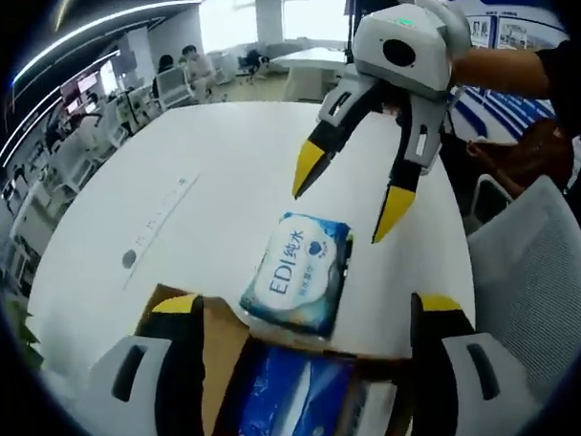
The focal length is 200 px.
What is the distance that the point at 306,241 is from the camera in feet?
0.721

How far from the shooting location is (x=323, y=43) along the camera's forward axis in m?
3.128

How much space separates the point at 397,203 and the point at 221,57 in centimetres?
482.2

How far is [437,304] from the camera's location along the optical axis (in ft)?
0.242

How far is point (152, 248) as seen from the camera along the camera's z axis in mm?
305

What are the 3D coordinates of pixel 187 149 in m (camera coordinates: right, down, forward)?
(-0.294, -0.190, 0.500)

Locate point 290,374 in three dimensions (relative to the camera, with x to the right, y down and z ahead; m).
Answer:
(-0.003, 0.144, 0.146)

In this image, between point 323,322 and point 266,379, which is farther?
point 323,322

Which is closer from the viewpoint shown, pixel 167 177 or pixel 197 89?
pixel 167 177

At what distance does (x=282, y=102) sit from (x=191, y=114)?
387mm

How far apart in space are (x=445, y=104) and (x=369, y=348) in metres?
0.268

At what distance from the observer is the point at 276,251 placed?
0.716 ft

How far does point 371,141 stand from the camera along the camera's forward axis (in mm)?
470

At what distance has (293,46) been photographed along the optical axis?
318.1 centimetres

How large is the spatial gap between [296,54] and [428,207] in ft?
8.052

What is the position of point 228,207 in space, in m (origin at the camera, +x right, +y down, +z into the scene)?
(-0.111, -0.019, 0.354)

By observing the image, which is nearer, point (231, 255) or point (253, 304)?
point (253, 304)

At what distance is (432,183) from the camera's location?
0.365 metres

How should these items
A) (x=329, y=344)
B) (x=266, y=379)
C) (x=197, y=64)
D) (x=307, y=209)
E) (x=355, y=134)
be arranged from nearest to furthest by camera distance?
1. (x=266, y=379)
2. (x=329, y=344)
3. (x=307, y=209)
4. (x=355, y=134)
5. (x=197, y=64)

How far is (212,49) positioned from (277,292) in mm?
5518

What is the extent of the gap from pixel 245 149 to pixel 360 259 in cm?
36.6

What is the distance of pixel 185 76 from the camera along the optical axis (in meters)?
2.005

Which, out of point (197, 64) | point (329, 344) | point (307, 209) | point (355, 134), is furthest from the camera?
point (197, 64)
